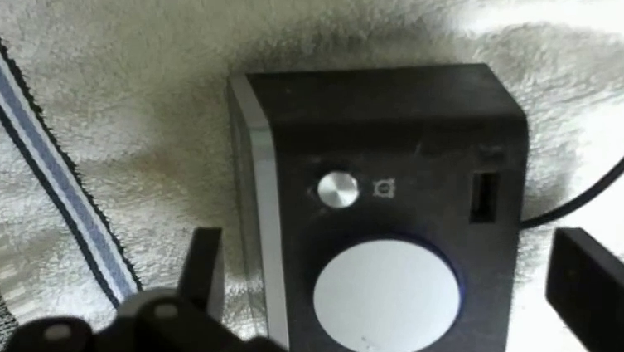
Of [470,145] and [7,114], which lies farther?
[7,114]

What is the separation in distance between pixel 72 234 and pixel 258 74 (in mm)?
102

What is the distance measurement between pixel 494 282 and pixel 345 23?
9.3 centimetres

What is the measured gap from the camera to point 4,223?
234 mm

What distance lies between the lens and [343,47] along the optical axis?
0.205 metres

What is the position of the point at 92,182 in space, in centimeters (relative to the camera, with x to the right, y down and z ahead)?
(-8.3, 0.2, 22.6)

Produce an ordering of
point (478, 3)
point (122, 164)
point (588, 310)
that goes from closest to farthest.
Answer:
point (588, 310)
point (478, 3)
point (122, 164)

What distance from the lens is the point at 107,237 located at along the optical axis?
0.780 ft

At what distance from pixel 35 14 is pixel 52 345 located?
5.51 inches

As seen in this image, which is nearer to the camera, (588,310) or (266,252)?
(588,310)

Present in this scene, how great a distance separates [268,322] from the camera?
7.23 inches

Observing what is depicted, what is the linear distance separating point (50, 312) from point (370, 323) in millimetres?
144

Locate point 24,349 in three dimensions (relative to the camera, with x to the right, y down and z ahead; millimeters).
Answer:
(-49, 29, 100)

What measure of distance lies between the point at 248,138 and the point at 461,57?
0.084 meters

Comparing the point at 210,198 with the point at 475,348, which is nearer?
the point at 475,348

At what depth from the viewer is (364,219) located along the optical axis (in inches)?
6.51

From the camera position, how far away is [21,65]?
0.208 metres

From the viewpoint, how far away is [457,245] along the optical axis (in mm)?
168

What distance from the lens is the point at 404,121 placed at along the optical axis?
6.23 inches

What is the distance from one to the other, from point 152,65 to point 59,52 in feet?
0.108

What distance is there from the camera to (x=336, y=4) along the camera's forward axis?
0.651 ft

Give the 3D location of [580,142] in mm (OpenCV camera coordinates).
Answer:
(95, -12, 223)

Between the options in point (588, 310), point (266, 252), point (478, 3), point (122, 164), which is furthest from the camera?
point (122, 164)
